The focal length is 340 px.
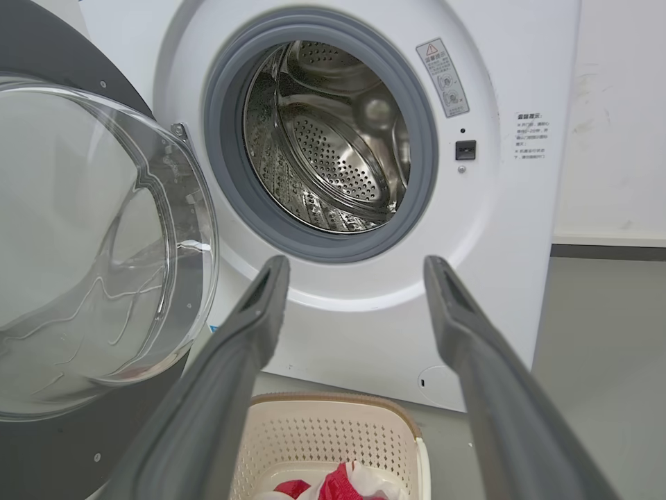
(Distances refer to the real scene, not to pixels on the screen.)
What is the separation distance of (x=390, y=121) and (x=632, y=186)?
2.085 ft

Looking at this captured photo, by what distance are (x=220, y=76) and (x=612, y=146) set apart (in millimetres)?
891

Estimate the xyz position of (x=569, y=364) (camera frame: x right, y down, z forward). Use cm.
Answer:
(47.3, 23.1, 65.7)

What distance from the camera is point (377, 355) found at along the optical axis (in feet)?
1.93

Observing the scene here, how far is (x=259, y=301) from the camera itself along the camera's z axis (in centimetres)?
9.5

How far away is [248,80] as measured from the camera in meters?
0.50

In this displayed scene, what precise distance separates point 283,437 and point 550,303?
2.225 ft

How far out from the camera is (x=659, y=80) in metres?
0.69

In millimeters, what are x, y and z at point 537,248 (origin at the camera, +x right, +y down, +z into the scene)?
(240, -2, 392)

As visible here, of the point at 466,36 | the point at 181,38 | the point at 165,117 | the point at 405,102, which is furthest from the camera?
the point at 165,117

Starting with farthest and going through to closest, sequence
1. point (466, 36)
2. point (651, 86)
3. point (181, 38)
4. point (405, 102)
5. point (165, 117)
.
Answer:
point (651, 86) > point (165, 117) > point (181, 38) > point (405, 102) > point (466, 36)

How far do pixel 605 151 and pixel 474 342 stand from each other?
0.99m

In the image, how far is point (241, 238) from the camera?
23.10 inches

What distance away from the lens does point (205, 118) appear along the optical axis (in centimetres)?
49.6

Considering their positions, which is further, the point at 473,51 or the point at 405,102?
the point at 405,102

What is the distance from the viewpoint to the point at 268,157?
0.81 metres

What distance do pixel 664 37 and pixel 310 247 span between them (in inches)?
34.08

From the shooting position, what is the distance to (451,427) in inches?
23.51

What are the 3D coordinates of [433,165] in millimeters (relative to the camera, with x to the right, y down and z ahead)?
(121, -102, 410)

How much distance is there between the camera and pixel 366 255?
1.670 feet

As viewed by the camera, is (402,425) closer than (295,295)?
Yes

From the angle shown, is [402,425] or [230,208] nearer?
[402,425]

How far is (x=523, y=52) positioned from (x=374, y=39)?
0.495 feet
